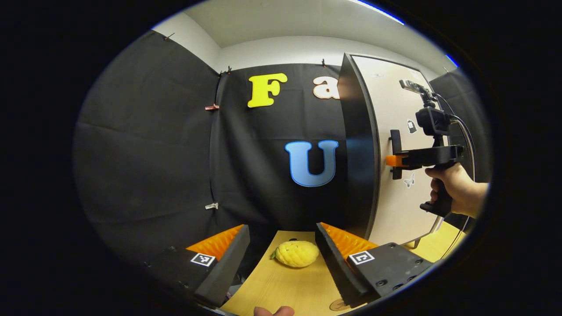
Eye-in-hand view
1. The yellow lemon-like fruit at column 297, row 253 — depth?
0.451 meters
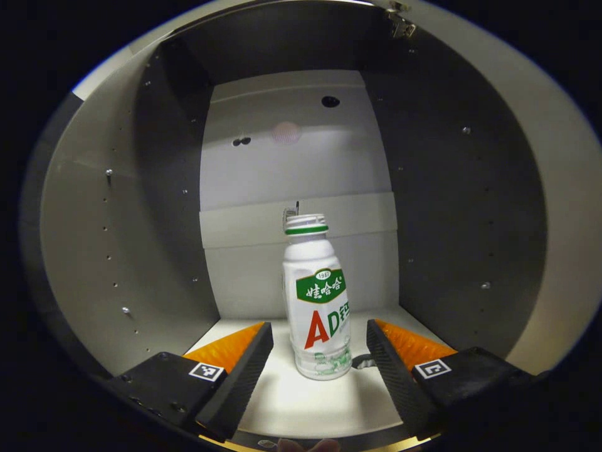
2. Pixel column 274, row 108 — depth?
0.340 meters
